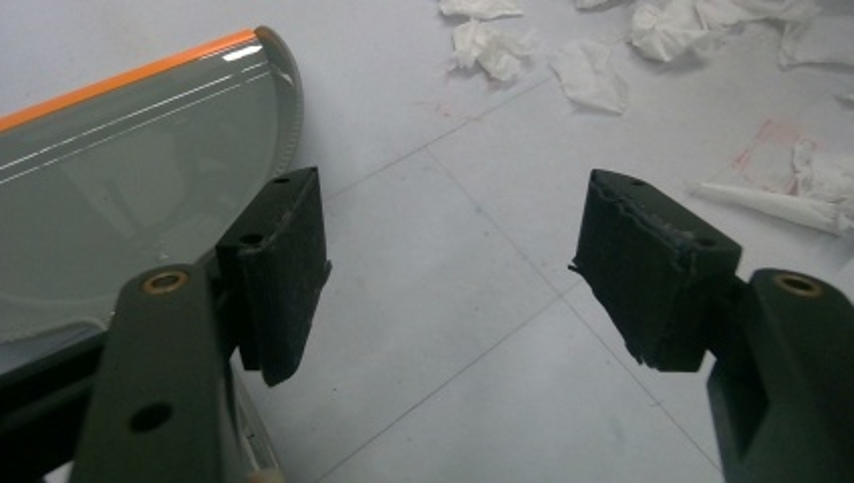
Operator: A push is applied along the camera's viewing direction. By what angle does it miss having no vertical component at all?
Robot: about 62 degrees
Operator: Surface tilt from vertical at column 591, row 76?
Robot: about 89 degrees
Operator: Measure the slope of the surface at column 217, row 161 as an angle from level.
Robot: about 0 degrees
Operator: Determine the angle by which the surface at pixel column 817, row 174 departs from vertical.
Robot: about 82 degrees
